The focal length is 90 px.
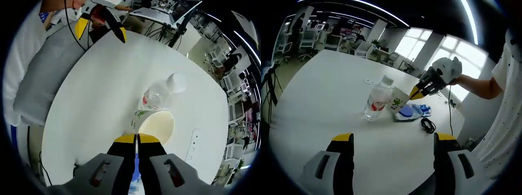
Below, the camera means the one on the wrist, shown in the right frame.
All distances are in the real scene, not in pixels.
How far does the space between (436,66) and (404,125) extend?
28.3 cm

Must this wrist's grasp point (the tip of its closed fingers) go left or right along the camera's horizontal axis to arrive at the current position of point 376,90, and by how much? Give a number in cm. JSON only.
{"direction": "left", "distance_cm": 4.7}

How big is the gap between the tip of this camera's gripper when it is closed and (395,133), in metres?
0.209

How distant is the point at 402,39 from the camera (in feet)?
12.875

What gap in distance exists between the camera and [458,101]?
1847mm

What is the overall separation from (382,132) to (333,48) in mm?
2357

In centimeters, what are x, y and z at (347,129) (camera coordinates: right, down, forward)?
(-14.5, 10.4, 22.4)

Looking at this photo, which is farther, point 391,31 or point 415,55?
point 391,31

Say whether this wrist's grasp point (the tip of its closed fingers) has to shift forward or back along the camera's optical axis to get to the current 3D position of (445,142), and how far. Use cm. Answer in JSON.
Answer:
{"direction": "back", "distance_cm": 4.8}

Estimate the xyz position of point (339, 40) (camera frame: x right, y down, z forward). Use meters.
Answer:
(-1.314, -1.363, 1.450)

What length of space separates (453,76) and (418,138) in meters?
0.291

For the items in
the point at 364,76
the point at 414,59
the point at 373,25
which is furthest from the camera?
the point at 373,25

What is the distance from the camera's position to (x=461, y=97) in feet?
5.996

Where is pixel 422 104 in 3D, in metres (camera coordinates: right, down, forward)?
(0.221, 0.065, 0.629)

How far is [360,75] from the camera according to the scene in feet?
1.820

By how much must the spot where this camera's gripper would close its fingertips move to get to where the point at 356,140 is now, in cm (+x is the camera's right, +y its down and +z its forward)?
(-10.8, 8.1, 9.0)

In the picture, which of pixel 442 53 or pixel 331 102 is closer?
pixel 331 102

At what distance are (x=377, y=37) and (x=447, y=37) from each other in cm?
440.8

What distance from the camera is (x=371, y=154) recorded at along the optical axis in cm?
19.9

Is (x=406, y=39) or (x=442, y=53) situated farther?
(x=406, y=39)

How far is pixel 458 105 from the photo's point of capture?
1.374 m

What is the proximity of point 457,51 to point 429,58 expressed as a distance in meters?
1.071

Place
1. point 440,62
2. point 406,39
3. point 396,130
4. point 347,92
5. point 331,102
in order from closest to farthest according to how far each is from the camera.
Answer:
point 440,62
point 331,102
point 396,130
point 347,92
point 406,39

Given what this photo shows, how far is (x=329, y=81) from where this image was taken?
33.8 centimetres

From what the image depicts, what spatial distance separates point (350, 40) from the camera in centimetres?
220.6

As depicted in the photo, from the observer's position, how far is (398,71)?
3.997 feet

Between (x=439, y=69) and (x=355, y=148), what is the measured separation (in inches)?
12.70
